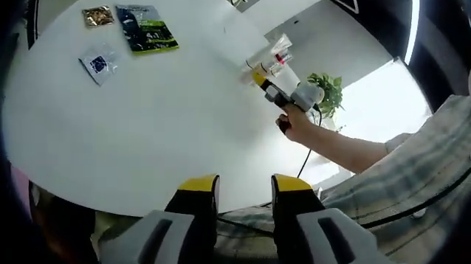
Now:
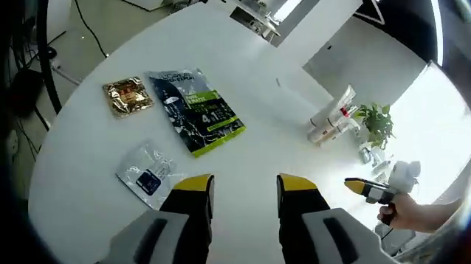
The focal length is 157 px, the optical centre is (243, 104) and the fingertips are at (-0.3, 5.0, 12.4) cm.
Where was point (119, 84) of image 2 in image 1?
[94, 9]
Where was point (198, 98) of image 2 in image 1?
[148, 23]
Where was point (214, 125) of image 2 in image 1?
[154, 40]
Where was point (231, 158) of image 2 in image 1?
[162, 63]
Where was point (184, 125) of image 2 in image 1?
[132, 36]
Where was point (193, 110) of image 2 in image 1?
[141, 29]
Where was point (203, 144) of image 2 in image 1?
[142, 48]
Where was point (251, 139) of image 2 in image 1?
[183, 56]
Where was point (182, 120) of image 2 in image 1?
[132, 33]
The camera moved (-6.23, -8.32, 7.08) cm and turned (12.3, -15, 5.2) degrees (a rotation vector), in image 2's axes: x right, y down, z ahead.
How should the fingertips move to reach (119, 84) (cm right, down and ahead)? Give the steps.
In image 1: (94, 9)
Lens distortion: too large to triangulate
Depth by eye ≈ 17.0 cm
Right of the camera ≈ -17.7 cm
Down from the camera ≈ -2.9 cm
Offset = (right, down, depth) - fingertips = (-17.7, -2.9, 17.0) - (-0.3, 5.0, 12.4) = (-17.4, -7.9, 4.6) cm
Between the fingers? no
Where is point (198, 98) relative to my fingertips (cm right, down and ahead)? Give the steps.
In image 1: (148, 23)
Lens distortion: too large to triangulate
Depth by eye ≈ 25.5 cm
Right of the camera = (x - centre x) · depth / focal length = (198 - 243) · 25.5 / 157 = -7.3 cm
Down from the camera = (y - centre y) · depth / focal length = (98 - 104) · 25.5 / 157 = -1.0 cm
Offset = (right, down, depth) - fingertips = (-7.3, -1.0, 25.5) - (-0.3, 5.0, 12.4) = (-7.0, -6.0, 13.1) cm
Between the fingers? no
